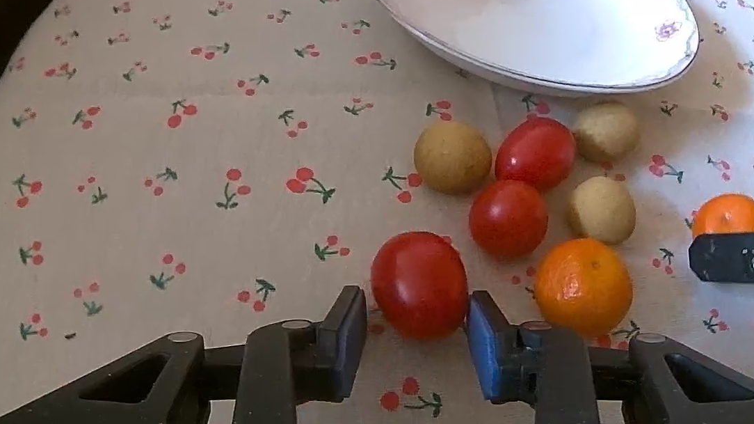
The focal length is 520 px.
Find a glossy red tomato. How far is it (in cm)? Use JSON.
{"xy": [538, 153], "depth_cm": 19.6}
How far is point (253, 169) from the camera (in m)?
0.201
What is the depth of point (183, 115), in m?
0.211
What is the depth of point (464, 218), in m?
0.202
